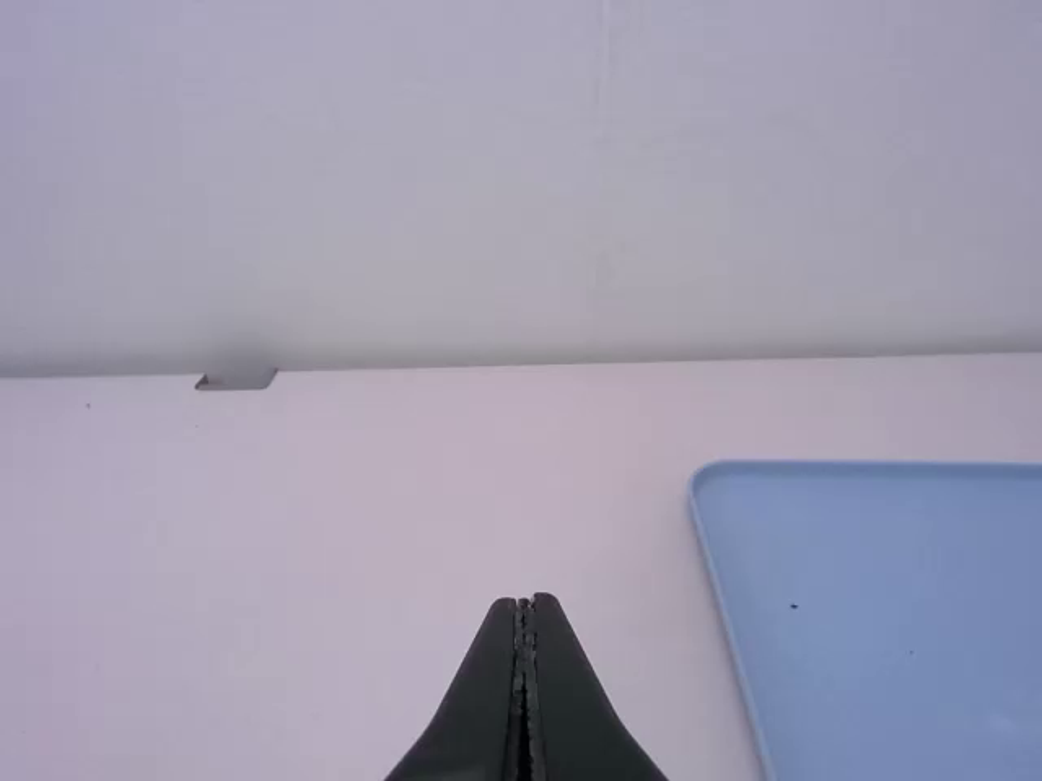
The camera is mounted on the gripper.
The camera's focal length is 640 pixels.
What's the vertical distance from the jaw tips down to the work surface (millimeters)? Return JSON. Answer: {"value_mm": 197}
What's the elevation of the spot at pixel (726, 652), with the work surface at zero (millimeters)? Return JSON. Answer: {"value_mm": 0}
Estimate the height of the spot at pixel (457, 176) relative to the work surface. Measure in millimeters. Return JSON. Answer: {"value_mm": 161}
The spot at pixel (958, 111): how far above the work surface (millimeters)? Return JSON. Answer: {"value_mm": 207}
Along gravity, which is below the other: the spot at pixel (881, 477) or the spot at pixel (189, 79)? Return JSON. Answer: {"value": "spot at pixel (881, 477)"}
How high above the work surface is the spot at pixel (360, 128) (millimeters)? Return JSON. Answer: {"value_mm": 200}
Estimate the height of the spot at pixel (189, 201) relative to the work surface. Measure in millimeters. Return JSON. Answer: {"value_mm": 146}
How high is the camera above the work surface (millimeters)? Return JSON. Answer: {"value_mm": 276}
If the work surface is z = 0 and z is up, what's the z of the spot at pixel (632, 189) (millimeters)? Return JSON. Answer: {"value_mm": 150}
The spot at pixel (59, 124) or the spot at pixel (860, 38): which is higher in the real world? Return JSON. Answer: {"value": "spot at pixel (860, 38)"}
